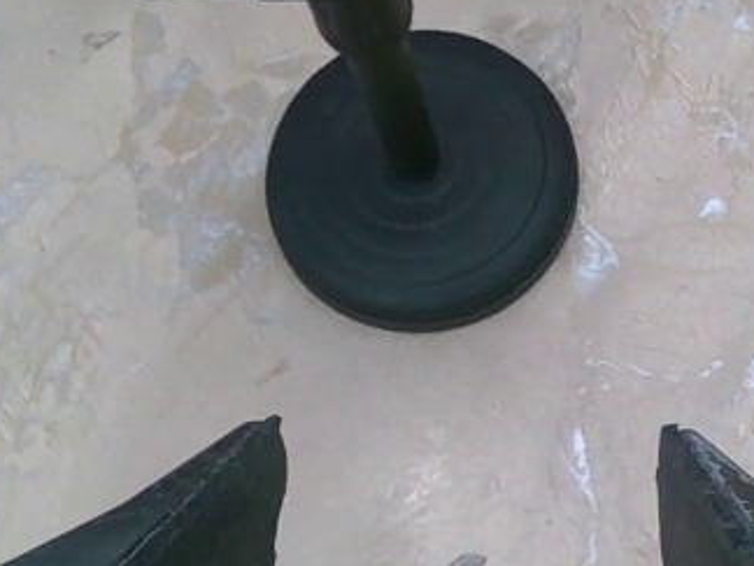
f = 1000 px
<question>For a two-finger grasp, how wide is the black stand at 422,159?</question>
<answer>4.3 in.</answer>
<question>What's the depth of the black stand at 422,159 in this frame?</question>
<answer>13.2 in.</answer>
